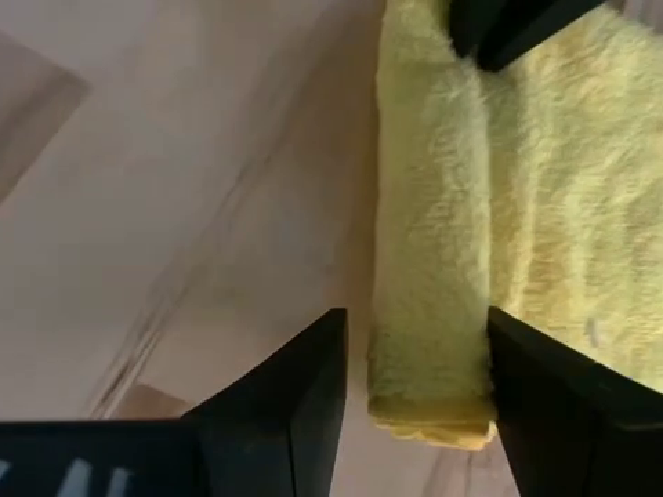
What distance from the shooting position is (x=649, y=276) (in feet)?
0.475

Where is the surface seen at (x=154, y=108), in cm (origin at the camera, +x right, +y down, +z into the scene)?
(-4.3, -3.4, 11.3)

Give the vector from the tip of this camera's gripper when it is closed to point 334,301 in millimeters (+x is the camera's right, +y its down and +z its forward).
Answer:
(-19, -5, 12)

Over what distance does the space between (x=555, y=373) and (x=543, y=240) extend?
7.7cm

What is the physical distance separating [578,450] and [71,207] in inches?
4.32

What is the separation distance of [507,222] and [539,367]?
6.8 cm

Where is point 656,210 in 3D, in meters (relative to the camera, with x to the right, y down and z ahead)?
(0.116, -0.014, 0.150)

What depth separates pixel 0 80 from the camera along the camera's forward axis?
0.105 m

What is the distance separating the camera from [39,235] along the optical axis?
0.103 metres

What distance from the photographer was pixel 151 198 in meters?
0.110

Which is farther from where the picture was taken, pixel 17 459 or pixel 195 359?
pixel 195 359

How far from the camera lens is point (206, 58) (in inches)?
4.65

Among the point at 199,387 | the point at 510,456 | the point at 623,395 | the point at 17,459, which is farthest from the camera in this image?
the point at 199,387

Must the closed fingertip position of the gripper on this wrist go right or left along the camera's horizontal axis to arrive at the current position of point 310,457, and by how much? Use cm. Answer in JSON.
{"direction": "left", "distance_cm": 2.4}

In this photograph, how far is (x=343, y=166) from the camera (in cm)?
12.5

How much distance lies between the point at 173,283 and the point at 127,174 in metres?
0.028

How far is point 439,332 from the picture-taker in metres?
0.097

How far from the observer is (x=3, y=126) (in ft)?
0.340

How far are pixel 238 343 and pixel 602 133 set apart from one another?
136 mm

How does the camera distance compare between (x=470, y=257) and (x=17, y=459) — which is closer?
(x=17, y=459)

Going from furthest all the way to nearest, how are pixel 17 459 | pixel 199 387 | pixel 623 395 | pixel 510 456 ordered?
pixel 199 387
pixel 510 456
pixel 623 395
pixel 17 459

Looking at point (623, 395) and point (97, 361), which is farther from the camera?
point (97, 361)

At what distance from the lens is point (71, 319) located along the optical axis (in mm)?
102

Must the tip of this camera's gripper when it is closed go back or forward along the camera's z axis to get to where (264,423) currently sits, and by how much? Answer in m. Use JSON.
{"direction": "back", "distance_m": 0.051}

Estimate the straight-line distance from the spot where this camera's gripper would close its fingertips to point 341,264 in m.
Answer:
0.026

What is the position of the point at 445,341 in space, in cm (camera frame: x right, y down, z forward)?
(2.5, 2.0, 9.6)

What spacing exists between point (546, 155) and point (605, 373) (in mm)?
91
